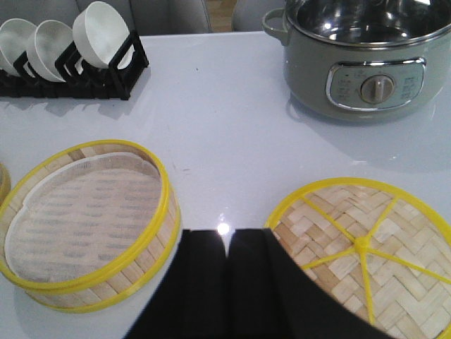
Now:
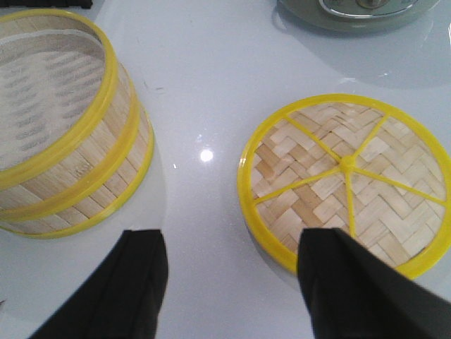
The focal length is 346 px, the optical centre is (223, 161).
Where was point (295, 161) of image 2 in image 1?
[312, 240]
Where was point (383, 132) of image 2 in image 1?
[394, 214]
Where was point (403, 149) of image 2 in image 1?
[414, 231]
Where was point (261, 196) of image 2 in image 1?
hidden
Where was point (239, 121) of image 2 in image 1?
[259, 201]
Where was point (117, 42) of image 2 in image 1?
[149, 129]
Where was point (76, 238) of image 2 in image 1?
[104, 313]
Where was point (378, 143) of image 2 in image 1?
[390, 225]
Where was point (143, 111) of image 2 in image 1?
[171, 192]
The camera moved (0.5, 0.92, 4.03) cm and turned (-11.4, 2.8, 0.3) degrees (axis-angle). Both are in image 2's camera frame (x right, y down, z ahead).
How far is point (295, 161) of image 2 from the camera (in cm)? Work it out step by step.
In image 1: (312, 240)
Lens distortion: small
Corrected for the turn = (312, 240) rotated by (11.4, -2.8, -0.3) degrees = (292, 169)
Shift in y = 169 - 161 = 8 px, too small to triangulate
Estimated depth: about 36.4 cm
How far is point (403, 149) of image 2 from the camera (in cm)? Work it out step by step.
In image 1: (414, 231)
Lens distortion: small
Corrected for the turn = (414, 231) rotated by (11.4, -2.8, -0.3) degrees = (389, 159)
Shift in x = 389 - 403 = -14 px
Pixels from centre = 389 - 223 = 166 px
Depth = (focal length * move right - pixels from centre * move ahead) / shift = (346 * 0.5 - 166 * 4.03) / (-14) = (173 - 668.98) / (-14) = -495.98 / (-14) = 35.4 cm
